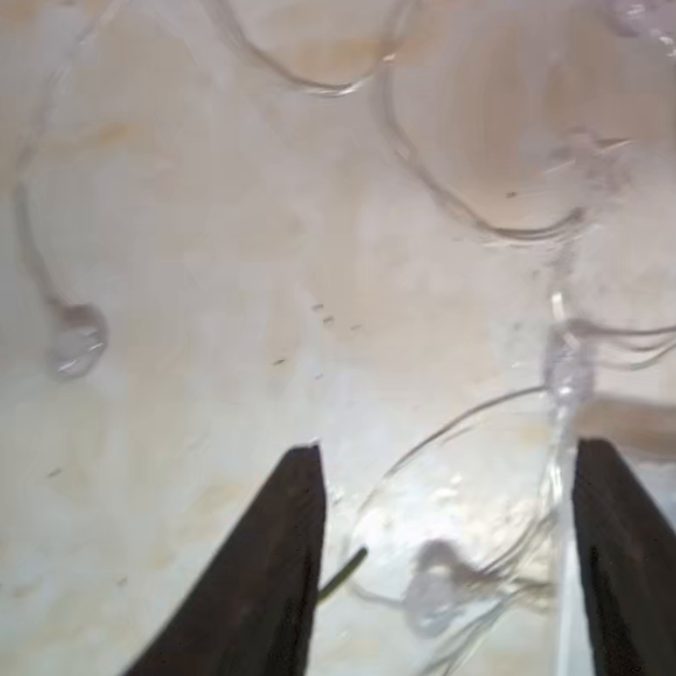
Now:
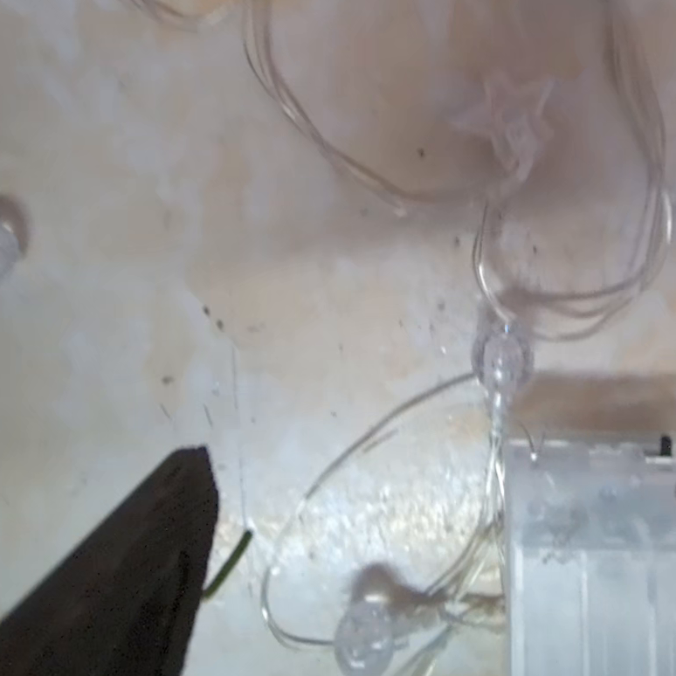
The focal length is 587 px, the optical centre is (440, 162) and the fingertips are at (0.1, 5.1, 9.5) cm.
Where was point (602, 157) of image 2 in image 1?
[669, 214]
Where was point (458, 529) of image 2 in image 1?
[516, 520]
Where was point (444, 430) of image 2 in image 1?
[510, 432]
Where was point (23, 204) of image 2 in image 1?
[172, 201]
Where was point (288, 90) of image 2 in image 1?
[403, 133]
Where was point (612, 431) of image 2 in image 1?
[658, 452]
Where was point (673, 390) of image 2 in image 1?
out of view
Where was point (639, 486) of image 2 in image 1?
out of view
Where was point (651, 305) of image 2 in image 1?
out of view
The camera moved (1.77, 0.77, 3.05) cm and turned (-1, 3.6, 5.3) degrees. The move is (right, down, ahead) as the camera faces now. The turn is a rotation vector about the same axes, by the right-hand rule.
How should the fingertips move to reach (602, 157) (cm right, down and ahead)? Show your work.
Match in image 1: (669, 214)
Lens distortion: small
Corrected for the turn = (669, 214) rotated by (1, -3.6, -5.3) degrees = (631, 183)
Disparity in x = 631 - 602 = 29 px
Pixels from centre = 631 - 440 = 191 px
Depth = (focal length * move right - pixels from centre * move ahead) / disparity = (587 * 1.77 - 191 * 3.05) / 29 = (1038.99 - 582.55) / 29 = 456.44 / 29 = 15.7 cm
Right of the camera = (x - centre x) * depth / focal length = (602 - 440) * 15.7 / 587 = 4.3 cm
Down from the camera = (y - centre y) * depth / focal length = (157 - 162) * 15.7 / 587 = -0.1 cm
From the fingertips = (right, down, depth) - fingertips = (4.3, -0.1, 15.7) - (0.1, 5.1, 9.5) = (4.2, -5.2, 6.2) cm
Between the fingers? no
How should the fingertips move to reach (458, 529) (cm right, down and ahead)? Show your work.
Match in image 1: (516, 520)
Lens distortion: small
Corrected for the turn = (516, 520) rotated by (1, -3.6, -5.3) degrees = (510, 497)
Disparity in x = 510 - 458 = 52 px
Pixels from centre = 510 - 440 = 70 px
Depth = (focal length * move right - pixels from centre * move ahead) / disparity = (587 * 1.77 - 70 * 3.05) / 52 = (1038.99 - 213.5) / 52 = 825.49 / 52 = 15.9 cm
Right of the camera ≈ 0.5 cm
Down from the camera ≈ 9.3 cm
From the fingertips = (right, down, depth) - fingertips = (0.5, 9.3, 15.9) - (0.1, 5.1, 9.5) = (0.4, 4.2, 6.4) cm
Between the fingers? no
